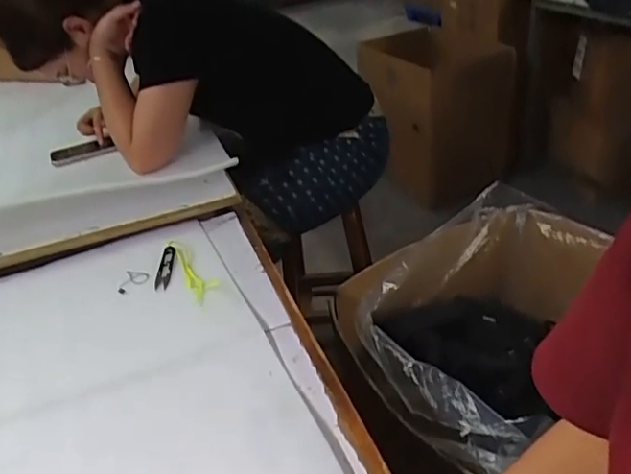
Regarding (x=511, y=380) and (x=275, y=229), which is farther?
(x=275, y=229)

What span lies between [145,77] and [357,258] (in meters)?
0.713

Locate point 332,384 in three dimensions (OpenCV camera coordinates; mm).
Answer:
(20, 173, 666)

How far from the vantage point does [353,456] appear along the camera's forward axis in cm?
58.2

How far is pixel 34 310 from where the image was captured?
0.865 meters

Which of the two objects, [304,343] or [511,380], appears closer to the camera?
[304,343]

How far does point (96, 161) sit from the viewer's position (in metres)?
1.156

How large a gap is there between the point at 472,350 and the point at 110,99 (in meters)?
0.861

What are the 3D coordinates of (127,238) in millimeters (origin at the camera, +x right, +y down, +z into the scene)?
(-314, 2, 946)

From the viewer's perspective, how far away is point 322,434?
604mm

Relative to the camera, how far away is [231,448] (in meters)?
0.611

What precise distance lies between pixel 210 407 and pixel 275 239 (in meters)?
0.618

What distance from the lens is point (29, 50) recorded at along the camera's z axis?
41.19 inches

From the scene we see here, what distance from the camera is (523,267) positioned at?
1214mm

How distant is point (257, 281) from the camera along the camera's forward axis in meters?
0.848

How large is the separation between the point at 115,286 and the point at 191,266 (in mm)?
118

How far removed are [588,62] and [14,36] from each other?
2.134 metres

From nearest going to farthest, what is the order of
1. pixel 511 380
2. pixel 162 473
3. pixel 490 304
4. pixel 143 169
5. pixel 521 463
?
pixel 521 463
pixel 162 473
pixel 511 380
pixel 490 304
pixel 143 169

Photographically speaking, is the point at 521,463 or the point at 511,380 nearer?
the point at 521,463

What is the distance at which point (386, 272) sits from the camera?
1087mm

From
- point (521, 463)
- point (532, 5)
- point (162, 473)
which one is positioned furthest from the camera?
point (532, 5)

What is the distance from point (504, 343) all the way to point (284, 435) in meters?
0.681

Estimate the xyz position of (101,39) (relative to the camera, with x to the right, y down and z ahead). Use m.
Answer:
(-0.385, -0.354, 1.020)
